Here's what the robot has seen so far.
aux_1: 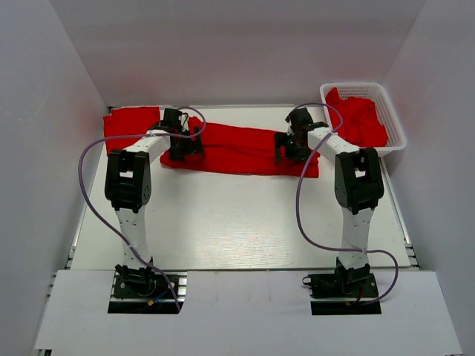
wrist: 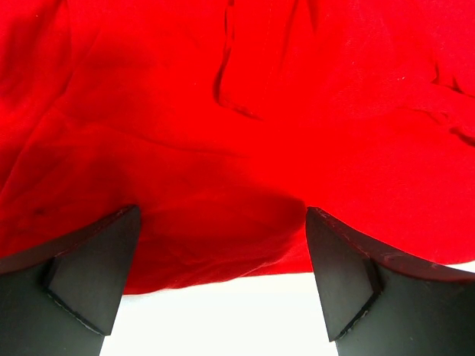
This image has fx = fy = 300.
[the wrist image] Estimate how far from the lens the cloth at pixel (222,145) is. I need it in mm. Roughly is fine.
148 mm
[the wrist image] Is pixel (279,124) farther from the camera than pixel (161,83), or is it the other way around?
pixel (279,124)
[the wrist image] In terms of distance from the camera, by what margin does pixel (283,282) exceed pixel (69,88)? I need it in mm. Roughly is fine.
81 mm
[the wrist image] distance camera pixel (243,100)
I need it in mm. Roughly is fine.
143 mm
